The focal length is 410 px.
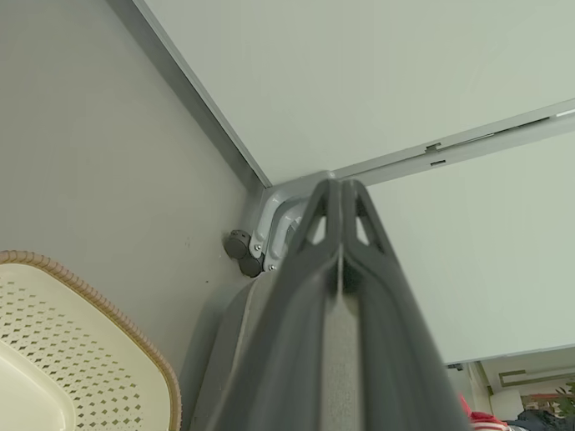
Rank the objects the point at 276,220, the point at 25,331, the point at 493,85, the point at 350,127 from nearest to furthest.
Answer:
1. the point at 25,331
2. the point at 493,85
3. the point at 350,127
4. the point at 276,220

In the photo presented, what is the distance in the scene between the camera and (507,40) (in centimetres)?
68.8

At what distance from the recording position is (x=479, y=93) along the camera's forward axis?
2.533 feet

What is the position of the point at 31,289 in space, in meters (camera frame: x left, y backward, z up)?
(0.248, -0.429, -0.071)

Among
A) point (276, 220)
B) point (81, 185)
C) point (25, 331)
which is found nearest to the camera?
point (25, 331)

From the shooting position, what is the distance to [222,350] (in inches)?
28.88

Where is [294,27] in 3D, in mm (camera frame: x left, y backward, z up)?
(-12, -731, 350)

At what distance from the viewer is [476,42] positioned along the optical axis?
2.294ft

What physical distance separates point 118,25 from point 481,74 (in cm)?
70.9

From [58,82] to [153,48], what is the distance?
0.268m

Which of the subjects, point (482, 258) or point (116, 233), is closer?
point (116, 233)

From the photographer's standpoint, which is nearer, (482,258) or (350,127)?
(350,127)

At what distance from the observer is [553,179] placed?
2.927 ft

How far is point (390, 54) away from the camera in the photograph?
74.1 centimetres

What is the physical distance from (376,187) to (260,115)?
323mm

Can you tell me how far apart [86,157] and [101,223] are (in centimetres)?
10.5

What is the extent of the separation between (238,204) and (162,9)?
0.462 metres

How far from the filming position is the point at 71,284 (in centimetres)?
42.9

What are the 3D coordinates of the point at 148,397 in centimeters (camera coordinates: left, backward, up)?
(16.1, -51.7, -21.1)

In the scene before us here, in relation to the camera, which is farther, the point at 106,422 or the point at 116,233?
the point at 116,233

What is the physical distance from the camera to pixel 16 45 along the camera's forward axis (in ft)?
1.924

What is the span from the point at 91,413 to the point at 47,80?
18.31 inches

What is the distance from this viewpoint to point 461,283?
1.194m
